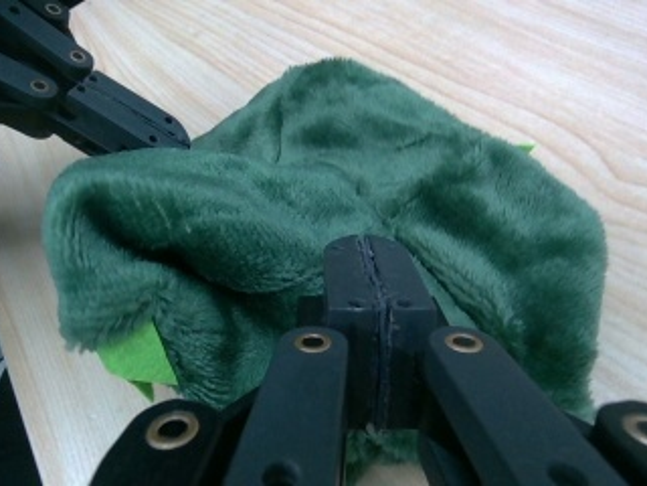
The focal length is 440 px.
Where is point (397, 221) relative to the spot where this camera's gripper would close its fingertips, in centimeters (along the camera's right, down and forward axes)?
(1.3, -1.3, 1.5)

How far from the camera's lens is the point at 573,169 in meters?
0.187

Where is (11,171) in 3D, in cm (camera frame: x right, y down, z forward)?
(-20.4, -4.7, 28.4)

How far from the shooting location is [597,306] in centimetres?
10.1

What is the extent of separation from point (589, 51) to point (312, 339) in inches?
9.25

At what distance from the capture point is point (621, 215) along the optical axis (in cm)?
17.1

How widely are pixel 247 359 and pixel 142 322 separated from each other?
0.99 inches

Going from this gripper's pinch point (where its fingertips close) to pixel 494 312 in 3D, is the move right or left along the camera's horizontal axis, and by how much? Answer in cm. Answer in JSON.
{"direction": "right", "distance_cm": 3.3}

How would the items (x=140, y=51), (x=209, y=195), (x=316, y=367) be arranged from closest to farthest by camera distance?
(x=316, y=367) → (x=209, y=195) → (x=140, y=51)

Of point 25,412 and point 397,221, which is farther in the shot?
point 25,412

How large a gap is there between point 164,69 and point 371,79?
0.662 ft

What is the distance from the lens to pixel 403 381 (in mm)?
78

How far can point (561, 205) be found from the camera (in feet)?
0.375

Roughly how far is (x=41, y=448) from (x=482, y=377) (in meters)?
0.184

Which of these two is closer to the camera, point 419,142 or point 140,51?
point 419,142

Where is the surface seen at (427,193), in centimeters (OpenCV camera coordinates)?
(3.0, -1.4, 12.6)

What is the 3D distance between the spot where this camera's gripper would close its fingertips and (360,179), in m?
0.037

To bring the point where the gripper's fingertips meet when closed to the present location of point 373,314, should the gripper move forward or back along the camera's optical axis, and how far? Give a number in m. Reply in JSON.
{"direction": "back", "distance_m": 0.035}

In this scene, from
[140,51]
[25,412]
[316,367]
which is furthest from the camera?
[140,51]

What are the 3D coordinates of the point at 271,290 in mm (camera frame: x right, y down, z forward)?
(-12, 11, 105)

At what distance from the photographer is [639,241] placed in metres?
0.164

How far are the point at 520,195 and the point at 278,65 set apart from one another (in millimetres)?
206

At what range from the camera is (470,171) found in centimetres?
12.4

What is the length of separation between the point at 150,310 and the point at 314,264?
0.125 ft

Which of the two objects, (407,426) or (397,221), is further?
(397,221)

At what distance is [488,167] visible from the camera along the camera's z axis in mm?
125

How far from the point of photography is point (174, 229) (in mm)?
97
